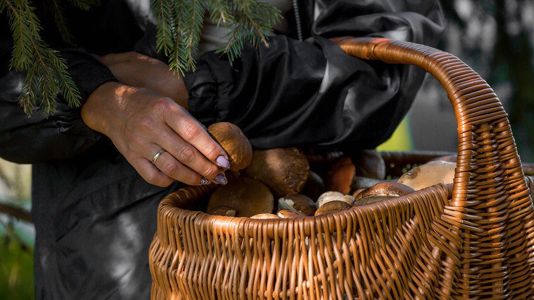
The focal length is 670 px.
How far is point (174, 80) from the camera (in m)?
0.771
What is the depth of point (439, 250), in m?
0.646
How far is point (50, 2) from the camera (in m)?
0.775
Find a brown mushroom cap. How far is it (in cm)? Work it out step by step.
Location: (243, 197)
Edge pixels: (211, 195), (274, 199)
Apparent span = √((274 − 211)² + (199 − 195)²) = 63 px
Real span ≈ 7.0 cm
Depth = focal length × real span / apparent span = 670 × 7.0 / 63 = 74.4 cm
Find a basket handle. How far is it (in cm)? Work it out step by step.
Location: (472, 120)
Edge pixels: (385, 39), (524, 197)
Apparent span = √((524 − 385)² + (197 − 39)²) = 210 px
Real span ≈ 20.8 cm
Depth = focal length × real span / apparent span = 670 × 20.8 / 210 = 66.4 cm
